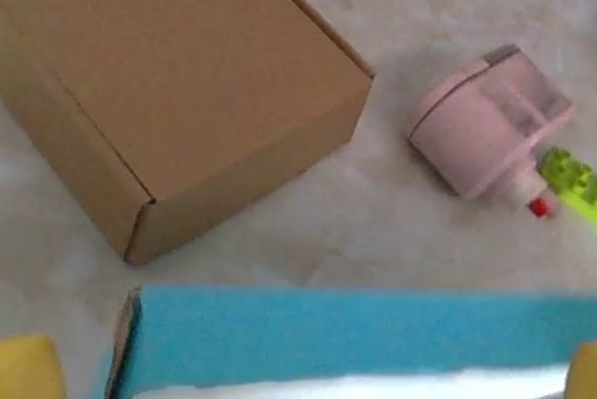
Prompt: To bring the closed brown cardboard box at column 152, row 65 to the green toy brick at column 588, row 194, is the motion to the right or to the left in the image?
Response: right

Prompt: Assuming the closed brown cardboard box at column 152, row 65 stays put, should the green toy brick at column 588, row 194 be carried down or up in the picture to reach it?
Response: up

